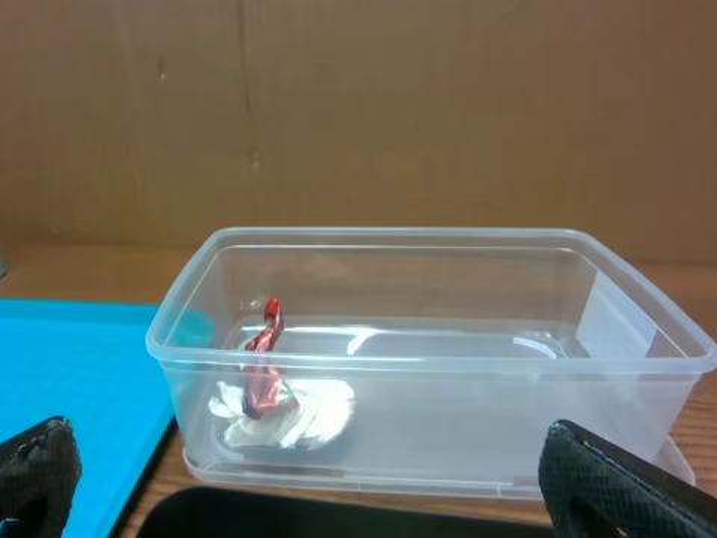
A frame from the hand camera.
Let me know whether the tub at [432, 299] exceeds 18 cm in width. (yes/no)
yes
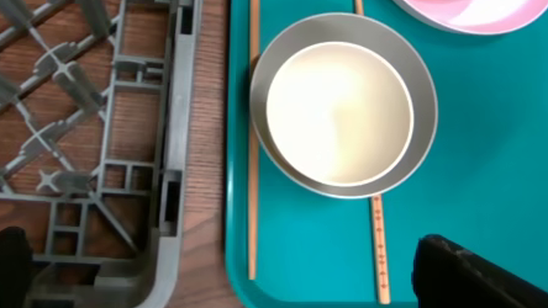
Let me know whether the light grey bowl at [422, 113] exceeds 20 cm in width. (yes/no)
no
